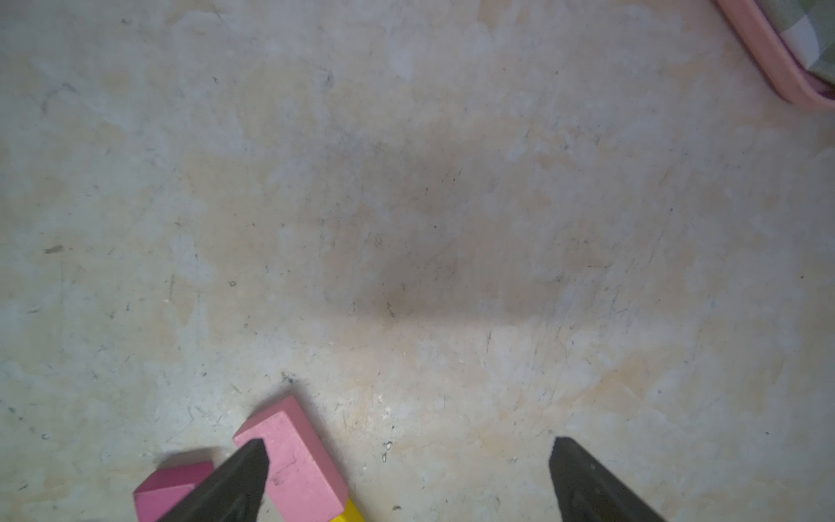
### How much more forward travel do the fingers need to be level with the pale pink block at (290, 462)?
Around 25 mm

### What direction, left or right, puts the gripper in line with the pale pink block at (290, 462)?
Left

